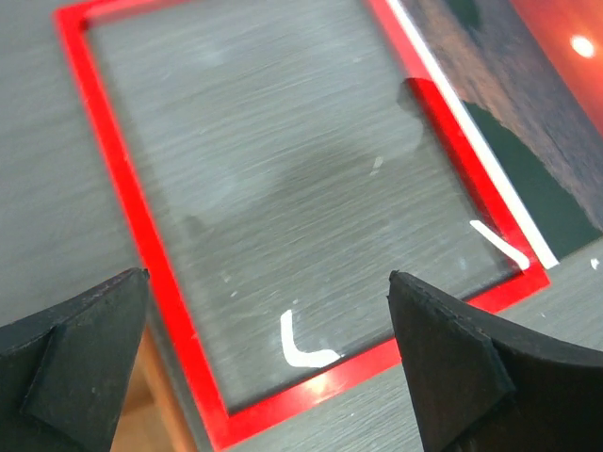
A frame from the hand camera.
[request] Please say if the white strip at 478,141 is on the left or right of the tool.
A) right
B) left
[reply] A
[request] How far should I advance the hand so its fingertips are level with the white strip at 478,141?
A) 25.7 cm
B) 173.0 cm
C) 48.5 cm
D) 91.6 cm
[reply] A
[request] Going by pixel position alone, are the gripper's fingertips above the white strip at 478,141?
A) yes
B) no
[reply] B
